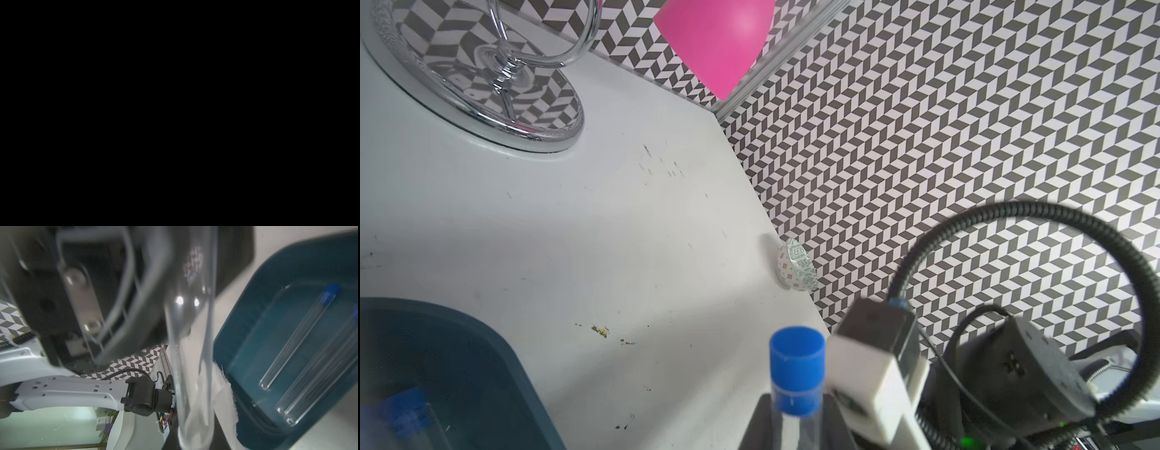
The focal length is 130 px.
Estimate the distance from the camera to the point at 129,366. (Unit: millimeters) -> 585 millimetres
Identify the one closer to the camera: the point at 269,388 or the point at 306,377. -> the point at 306,377
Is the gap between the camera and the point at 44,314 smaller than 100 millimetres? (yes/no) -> yes
